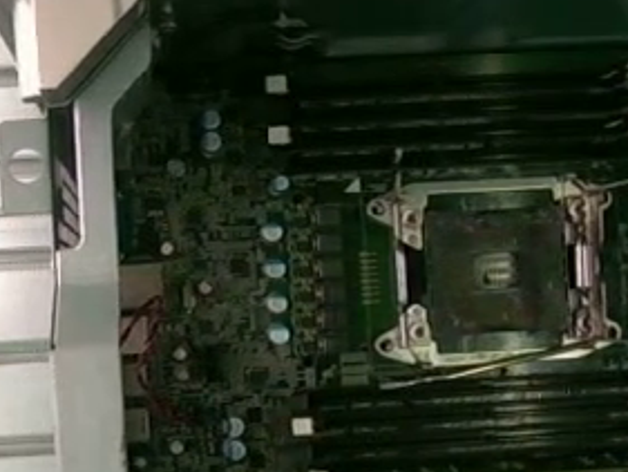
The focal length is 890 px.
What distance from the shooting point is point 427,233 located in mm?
374

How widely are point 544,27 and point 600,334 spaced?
0.411 feet

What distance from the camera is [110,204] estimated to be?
223mm

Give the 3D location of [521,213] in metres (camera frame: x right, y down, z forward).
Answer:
(0.084, -0.009, 0.382)

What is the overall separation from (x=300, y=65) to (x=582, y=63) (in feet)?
0.386

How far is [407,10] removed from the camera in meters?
0.325

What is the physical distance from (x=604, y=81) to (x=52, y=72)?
0.255 m

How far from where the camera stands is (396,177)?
14.81 inches

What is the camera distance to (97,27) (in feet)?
0.702

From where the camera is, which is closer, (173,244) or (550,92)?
(173,244)

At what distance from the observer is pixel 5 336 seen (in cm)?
36.2

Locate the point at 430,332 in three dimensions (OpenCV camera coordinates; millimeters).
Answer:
(46, 39, 370)

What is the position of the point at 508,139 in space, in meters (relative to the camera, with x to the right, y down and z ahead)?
(0.078, -0.039, 0.385)

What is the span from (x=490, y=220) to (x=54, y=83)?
0.713 feet

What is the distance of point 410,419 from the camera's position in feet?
1.206

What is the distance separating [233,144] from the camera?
1.197ft

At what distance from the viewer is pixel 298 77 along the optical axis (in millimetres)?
367

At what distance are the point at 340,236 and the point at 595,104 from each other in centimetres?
11.9

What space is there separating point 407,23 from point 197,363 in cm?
15.4
